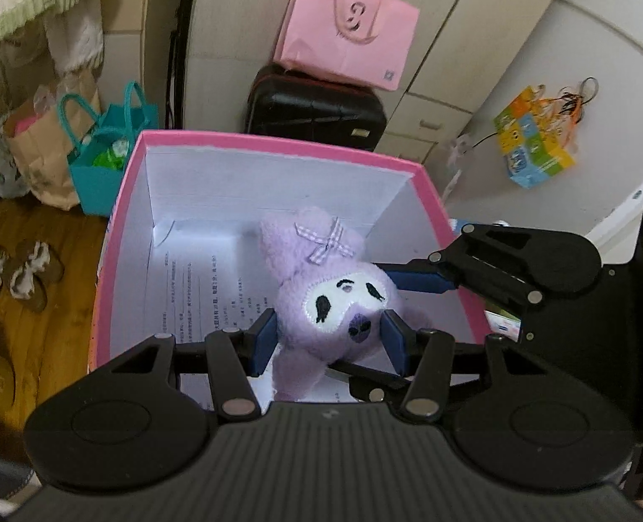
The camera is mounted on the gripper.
Operator: Could you estimate how far the pink paper bag at column 345, row 31 is from the camera, in cm? Number only.
Robot: 59.8
Operator: The printed sheet at column 199, row 295 is how far from the camera, in cm? Number only.
Robot: 23.1
Operator: Depth reading at pixel column 573, row 290, in cm? Number only.
Robot: 10.9
Operator: Is the pink box at column 119, row 220 farther from the camera than pixel column 307, row 210, or is it the other way around?
Robot: pixel column 307, row 210
Operator: In this image, which is closer: pixel column 370, row 81 or pixel column 406, row 92?
Robot: pixel column 370, row 81
Operator: how far between the printed sheet at column 199, row 295 and pixel column 370, row 81
In cm, please. Number only.
Robot: 69.6
Operator: is pixel column 512, row 152 nearer to camera compared to pixel column 148, row 315
Write 1 for yes and 0 for no.
Robot: 0
Operator: Guess how far pixel column 66, row 238 is from the lens. In cm, please. Number only.
Robot: 81.5
